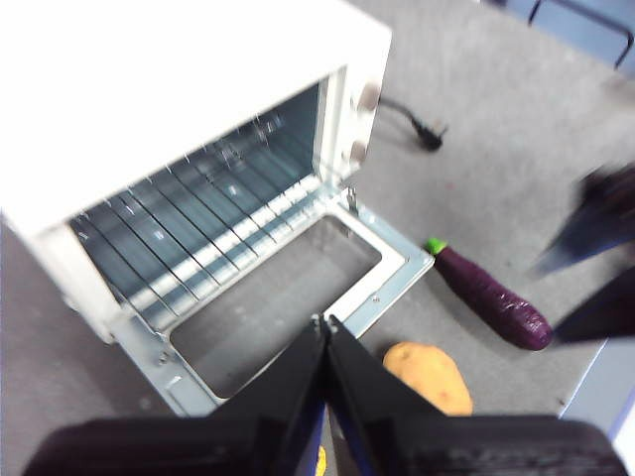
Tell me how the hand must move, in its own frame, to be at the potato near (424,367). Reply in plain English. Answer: Should be 3.5 inches to the right, 7.1 inches down and 9.3 inches forward.
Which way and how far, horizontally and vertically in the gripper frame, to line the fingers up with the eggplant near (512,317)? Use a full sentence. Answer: It's 7.7 inches to the right and 6.8 inches down in the gripper's frame.
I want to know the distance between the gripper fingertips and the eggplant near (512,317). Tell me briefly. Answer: About 15.8 inches.
